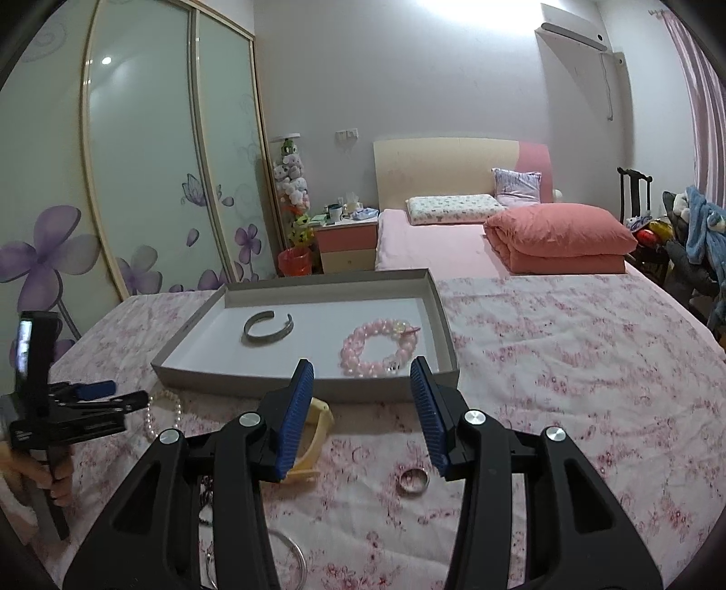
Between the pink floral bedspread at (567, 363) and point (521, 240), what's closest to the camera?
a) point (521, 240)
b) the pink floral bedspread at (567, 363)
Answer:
b)
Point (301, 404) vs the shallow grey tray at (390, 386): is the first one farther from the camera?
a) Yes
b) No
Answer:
b)
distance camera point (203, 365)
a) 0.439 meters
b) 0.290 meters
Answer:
b)
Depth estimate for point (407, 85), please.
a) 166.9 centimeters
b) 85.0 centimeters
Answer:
a)
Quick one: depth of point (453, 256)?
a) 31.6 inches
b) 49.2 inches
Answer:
b)
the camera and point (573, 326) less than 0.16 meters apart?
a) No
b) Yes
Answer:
a)
